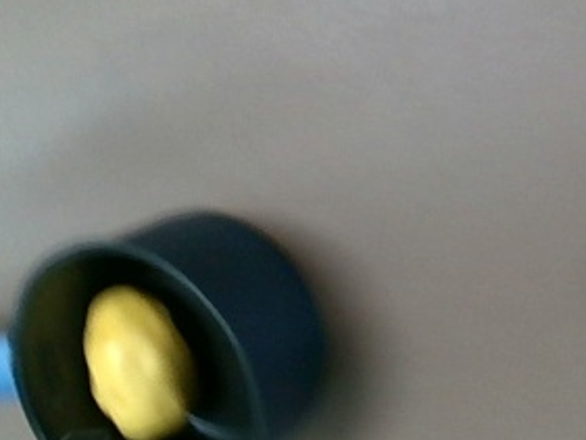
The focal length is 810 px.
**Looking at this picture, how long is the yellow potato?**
9.5 cm

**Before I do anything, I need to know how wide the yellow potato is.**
5.8 cm

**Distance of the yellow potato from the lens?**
46.0 cm

